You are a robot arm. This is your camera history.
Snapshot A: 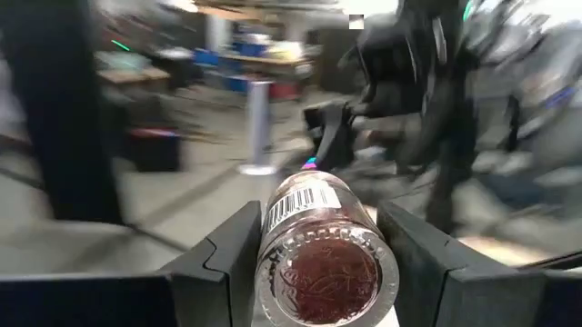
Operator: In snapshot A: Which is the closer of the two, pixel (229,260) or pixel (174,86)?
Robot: pixel (229,260)
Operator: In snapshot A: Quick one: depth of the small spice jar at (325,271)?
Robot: 0.08m
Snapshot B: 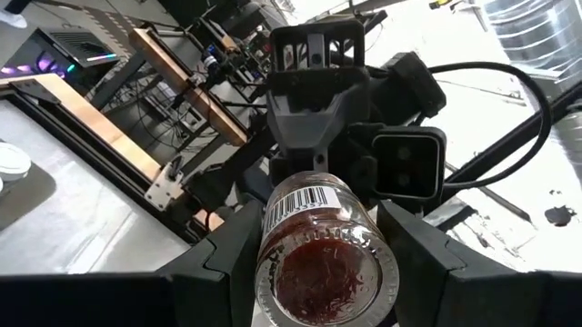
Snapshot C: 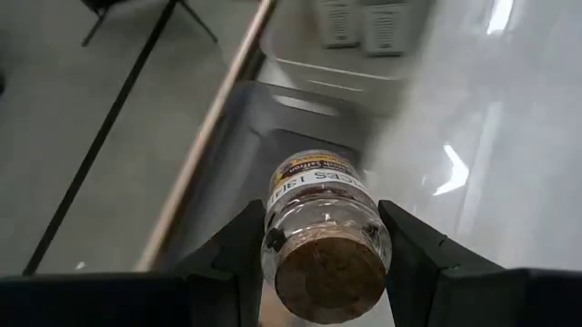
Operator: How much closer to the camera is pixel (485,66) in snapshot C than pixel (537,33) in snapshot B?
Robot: 1.73m
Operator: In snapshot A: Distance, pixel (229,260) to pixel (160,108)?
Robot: 3.46m
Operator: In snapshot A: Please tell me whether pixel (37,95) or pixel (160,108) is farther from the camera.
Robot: pixel (160,108)
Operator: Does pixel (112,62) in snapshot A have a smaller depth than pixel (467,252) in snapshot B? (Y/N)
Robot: N
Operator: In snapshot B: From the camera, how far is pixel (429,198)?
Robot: 0.20m
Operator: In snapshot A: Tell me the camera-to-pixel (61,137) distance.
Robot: 1.57m
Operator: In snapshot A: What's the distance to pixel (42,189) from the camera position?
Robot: 1.82m
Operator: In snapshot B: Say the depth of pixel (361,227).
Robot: 0.08m
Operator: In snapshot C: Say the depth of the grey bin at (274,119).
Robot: 0.34m
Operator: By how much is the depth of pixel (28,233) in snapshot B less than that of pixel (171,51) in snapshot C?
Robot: 1.23m
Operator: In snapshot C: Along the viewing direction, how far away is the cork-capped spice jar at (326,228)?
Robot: 0.07m
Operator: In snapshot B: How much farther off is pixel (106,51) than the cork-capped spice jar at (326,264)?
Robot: 1.68m
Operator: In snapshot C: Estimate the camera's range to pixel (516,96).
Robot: 0.27m
